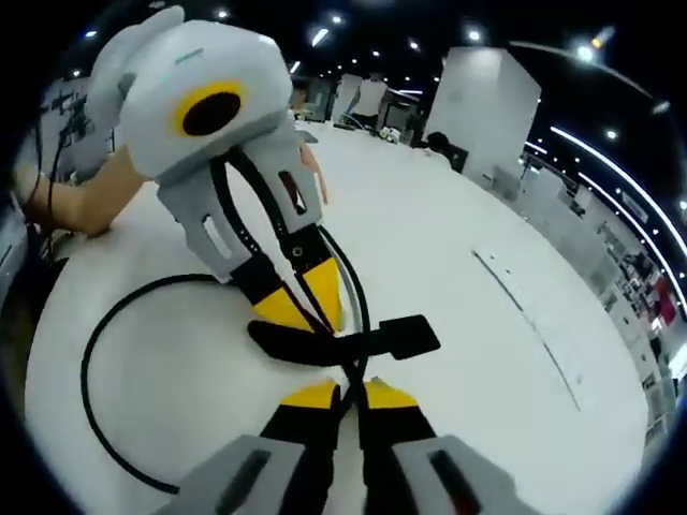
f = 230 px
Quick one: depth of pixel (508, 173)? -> Approx. 179.3 cm
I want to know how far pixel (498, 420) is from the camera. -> Approx. 11.5 cm
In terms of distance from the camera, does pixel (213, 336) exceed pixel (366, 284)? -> No
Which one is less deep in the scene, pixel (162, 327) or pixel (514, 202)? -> Pixel (162, 327)
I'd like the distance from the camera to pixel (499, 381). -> Approx. 14.2 cm
